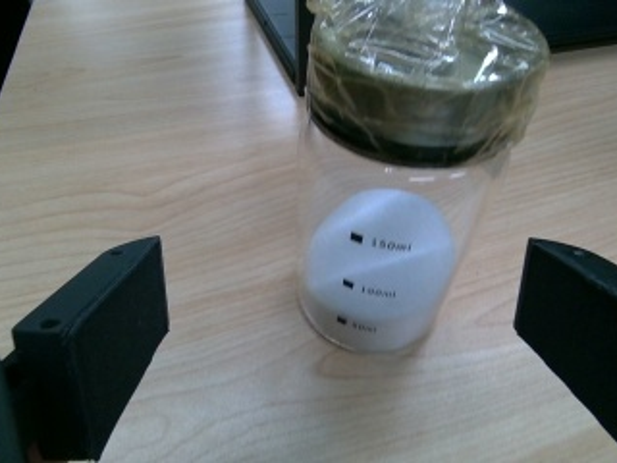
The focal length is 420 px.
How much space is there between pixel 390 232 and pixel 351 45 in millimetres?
46

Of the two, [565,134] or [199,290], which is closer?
[199,290]

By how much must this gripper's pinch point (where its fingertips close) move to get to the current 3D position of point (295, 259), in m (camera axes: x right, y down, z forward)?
(-0.014, 0.005, 0.075)

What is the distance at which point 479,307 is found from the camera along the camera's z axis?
173 mm

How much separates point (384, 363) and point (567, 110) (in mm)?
227

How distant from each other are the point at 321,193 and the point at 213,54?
10.17 inches

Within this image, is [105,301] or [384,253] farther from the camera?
[384,253]

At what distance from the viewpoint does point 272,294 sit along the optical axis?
175mm

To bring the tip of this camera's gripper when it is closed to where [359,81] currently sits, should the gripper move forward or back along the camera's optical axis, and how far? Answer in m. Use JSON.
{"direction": "back", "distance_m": 0.027}

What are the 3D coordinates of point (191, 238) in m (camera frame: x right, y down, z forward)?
(-0.055, 0.003, 0.196)

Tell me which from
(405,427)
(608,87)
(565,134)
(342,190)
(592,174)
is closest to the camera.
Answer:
(342,190)

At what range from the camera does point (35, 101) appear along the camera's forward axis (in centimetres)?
27.7

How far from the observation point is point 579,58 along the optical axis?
0.328 m

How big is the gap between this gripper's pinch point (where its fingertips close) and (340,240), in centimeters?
0.7

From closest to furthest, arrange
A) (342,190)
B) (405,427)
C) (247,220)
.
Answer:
1. (342,190)
2. (405,427)
3. (247,220)

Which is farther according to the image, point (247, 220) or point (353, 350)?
point (247, 220)

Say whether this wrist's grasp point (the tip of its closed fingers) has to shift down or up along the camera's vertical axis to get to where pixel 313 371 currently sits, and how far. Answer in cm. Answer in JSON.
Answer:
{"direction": "down", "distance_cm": 4.4}

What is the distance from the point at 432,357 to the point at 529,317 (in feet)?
0.225

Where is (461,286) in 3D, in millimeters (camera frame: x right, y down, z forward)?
(65, 23, 179)

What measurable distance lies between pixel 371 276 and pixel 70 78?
0.288m

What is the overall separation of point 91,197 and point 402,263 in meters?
0.170

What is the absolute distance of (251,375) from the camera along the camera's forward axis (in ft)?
0.498

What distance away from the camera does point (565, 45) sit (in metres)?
0.334

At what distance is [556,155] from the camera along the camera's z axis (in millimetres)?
243

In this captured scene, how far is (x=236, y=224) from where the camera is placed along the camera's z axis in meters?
0.202

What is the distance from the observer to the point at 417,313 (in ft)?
0.456

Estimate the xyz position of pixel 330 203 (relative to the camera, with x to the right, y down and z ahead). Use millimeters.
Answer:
(6, -8, 114)
